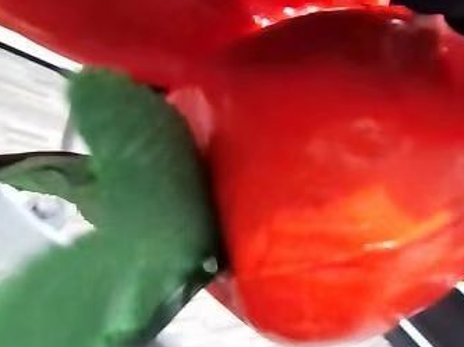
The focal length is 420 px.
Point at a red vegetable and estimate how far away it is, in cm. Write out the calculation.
Position in the image: (381, 148)
Edges: (339, 11), (408, 316)
Span in pixels = sqrt((408 - 339)^2 + (316 - 11)^2) = 313 px
Real span: about 5.5 cm
Depth = focal length * real span / span in pixels = 420 * 5.5 / 313 = 7.4 cm
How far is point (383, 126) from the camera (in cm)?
6.8
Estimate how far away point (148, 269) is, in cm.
6.8
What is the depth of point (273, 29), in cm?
7.7
